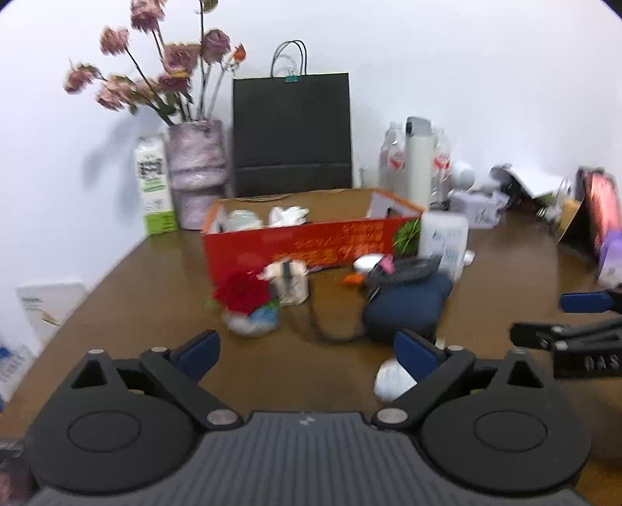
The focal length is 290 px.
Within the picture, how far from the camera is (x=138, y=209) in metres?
0.69

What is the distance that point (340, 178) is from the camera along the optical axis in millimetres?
610

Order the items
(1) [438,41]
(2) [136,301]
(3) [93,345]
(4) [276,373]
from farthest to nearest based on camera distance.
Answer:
1. (1) [438,41]
2. (2) [136,301]
3. (3) [93,345]
4. (4) [276,373]

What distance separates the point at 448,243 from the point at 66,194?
0.96m

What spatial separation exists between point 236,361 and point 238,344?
2.3cm

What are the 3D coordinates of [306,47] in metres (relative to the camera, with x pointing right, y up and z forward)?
(-0.005, 0.524, 0.578)

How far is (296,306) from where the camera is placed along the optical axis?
1.065 ft

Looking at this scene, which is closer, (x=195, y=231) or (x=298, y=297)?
(x=298, y=297)

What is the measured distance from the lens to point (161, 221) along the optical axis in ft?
2.00

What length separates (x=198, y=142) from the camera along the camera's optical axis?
536 millimetres

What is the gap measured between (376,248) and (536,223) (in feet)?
1.82

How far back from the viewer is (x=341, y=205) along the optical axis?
60.5 centimetres

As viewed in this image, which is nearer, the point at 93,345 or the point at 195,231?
the point at 93,345

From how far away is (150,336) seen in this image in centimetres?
27.6

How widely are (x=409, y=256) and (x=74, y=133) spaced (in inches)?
35.66

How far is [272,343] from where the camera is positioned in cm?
26.9

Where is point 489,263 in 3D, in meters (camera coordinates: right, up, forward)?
(0.289, -0.005, 0.401)

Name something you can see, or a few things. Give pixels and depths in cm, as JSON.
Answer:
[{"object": "open red box", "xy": [311, 243], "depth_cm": 38.1}, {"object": "crumpled white ball", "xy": [391, 380], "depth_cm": 19.7}, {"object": "white flask", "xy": [418, 164], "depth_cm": 58.7}, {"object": "black paper bag", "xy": [292, 136], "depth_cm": 57.3}, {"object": "milk carton", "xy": [154, 185], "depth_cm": 57.6}, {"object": "white tissue pack", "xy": [445, 239], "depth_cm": 34.2}]
